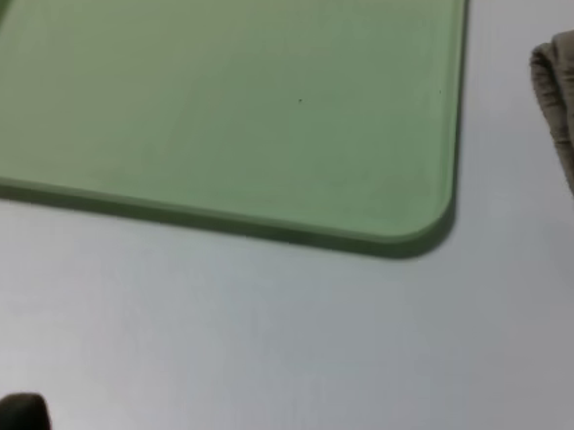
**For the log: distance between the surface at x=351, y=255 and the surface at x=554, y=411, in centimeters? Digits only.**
12.0

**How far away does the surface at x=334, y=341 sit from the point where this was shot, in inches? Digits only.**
15.0

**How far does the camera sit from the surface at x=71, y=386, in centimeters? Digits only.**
36.6

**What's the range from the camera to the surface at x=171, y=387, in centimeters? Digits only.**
36.7

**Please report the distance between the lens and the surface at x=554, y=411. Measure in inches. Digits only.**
14.4

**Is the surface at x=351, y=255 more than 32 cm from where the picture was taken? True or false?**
True.

